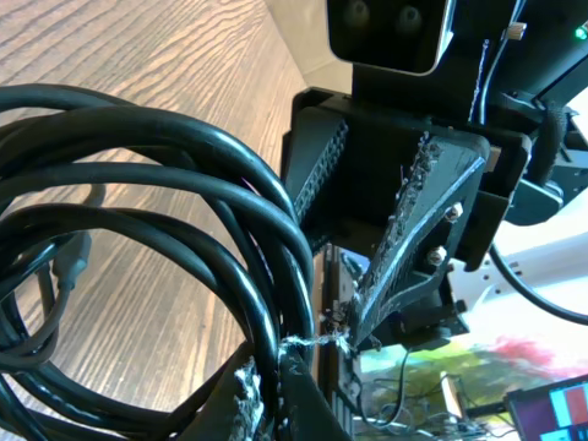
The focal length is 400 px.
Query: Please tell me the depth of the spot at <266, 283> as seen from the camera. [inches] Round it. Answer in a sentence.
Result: The estimated depth of the spot at <266, 283> from the camera is 4 in.
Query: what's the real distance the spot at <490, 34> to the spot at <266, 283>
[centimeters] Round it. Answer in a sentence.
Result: The vector from the spot at <490, 34> to the spot at <266, 283> has a length of 13 cm.
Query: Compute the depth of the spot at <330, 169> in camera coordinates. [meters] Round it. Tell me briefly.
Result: The spot at <330, 169> sits 0.17 m from the camera.
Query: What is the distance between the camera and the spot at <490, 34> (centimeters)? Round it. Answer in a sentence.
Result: The z-distance from the camera to the spot at <490, 34> is 15 cm.
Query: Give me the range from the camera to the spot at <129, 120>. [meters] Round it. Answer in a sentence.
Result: The range from the camera to the spot at <129, 120> is 0.07 m.
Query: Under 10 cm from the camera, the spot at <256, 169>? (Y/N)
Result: Y
